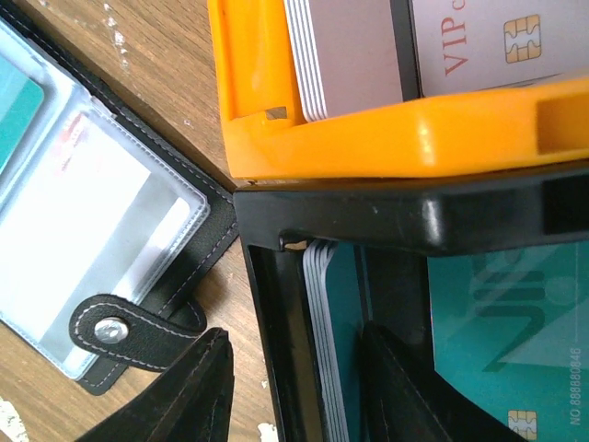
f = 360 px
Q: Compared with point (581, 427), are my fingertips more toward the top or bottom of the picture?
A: Top.
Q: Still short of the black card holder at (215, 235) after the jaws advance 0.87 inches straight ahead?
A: Yes.
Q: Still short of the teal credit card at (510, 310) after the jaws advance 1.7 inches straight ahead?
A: No.
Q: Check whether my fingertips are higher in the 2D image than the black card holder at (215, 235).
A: No.
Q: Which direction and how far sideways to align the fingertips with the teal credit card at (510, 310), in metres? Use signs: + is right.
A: 0.068
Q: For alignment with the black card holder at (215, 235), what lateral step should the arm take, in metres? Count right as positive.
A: -0.029
